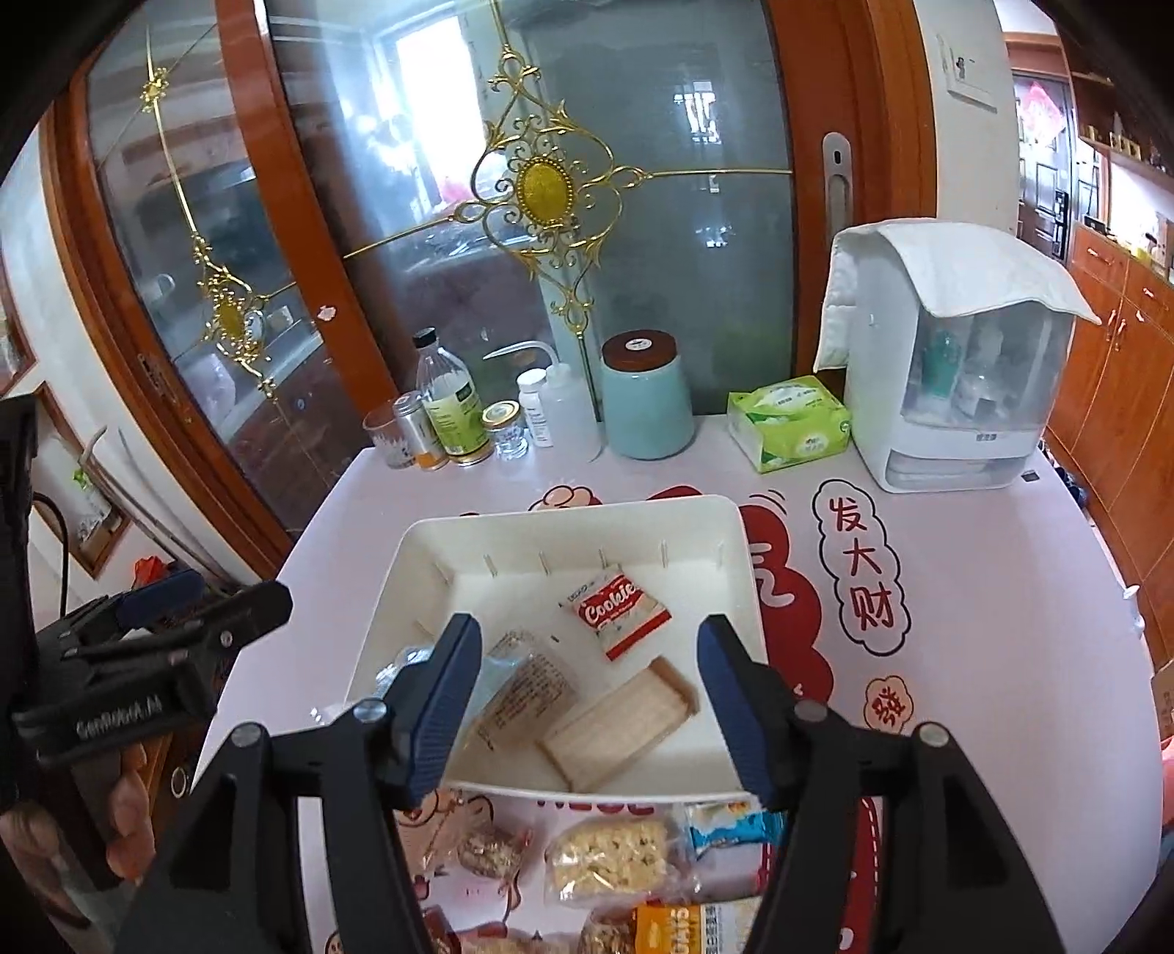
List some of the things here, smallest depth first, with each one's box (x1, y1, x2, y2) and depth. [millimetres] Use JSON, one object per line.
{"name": "clear plastic snack packet", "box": [545, 816, 690, 906], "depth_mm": 234}
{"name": "blue snack packet", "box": [685, 802, 786, 858], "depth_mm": 245}
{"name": "clear plastic snack packet", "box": [455, 818, 533, 886], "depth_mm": 250}
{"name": "beige wrapped wafer bar", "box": [539, 657, 698, 793], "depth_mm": 325}
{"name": "clear plastic snack packet", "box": [472, 630, 579, 751], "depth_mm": 328}
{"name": "white plastic bin", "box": [348, 496, 765, 803], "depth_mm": 463}
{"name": "green tissue pack", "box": [726, 376, 850, 473], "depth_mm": 464}
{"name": "teal canister", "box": [601, 329, 695, 459], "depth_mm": 498}
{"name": "green labeled bottle", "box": [412, 327, 493, 466], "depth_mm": 549}
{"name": "small glass jar", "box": [482, 400, 529, 460], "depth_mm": 575}

